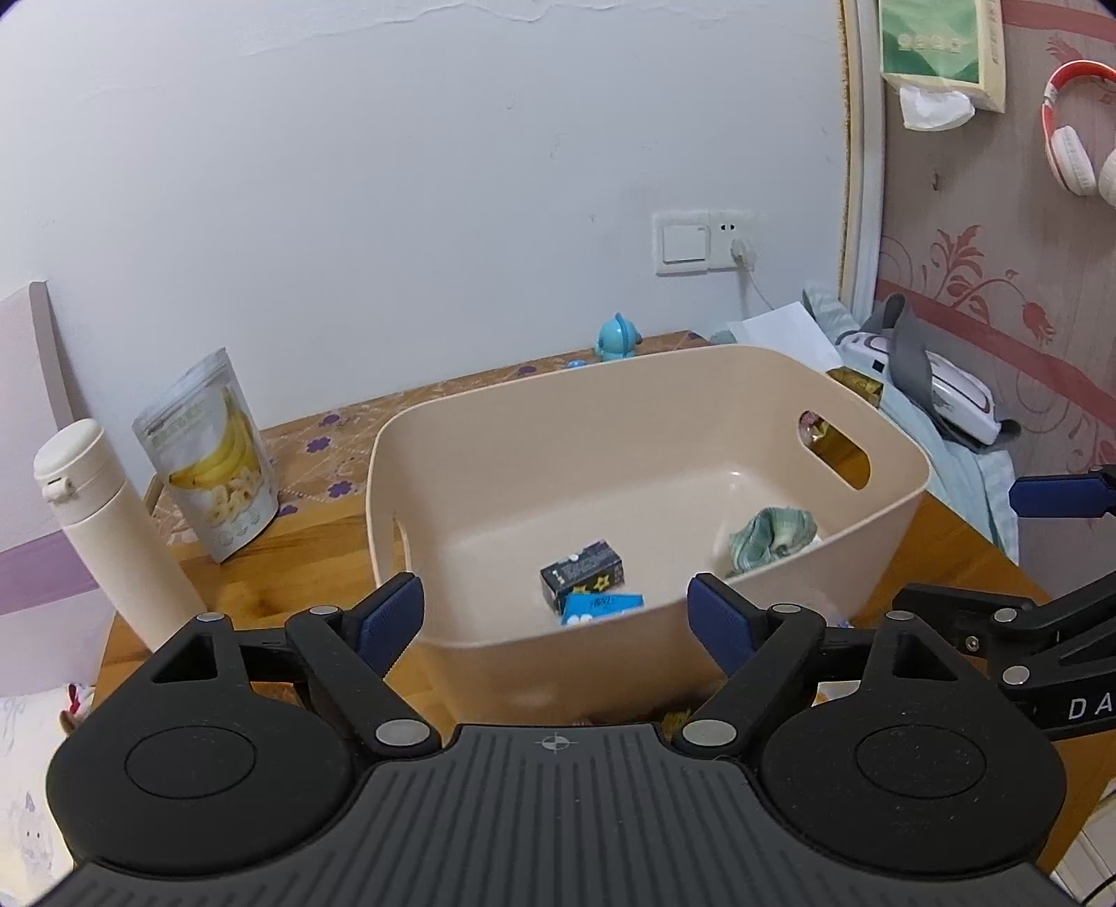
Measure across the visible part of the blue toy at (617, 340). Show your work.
Actual size: about 5.6 cm
Edge pixels: (598, 357), (635, 326)
Apparent size = sqrt((635 - 598)^2 + (357 - 326)^2) = 48 px
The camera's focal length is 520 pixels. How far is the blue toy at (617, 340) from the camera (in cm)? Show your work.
Depth = focal length * actual size / apparent size = 520 * 5.6 / 48 = 60.7 cm
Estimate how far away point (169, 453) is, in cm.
33.3
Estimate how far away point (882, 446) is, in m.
0.278
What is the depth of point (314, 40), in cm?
37.6
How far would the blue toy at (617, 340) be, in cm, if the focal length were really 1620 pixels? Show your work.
Depth = focal length * actual size / apparent size = 1620 * 5.6 / 48 = 189.0 cm
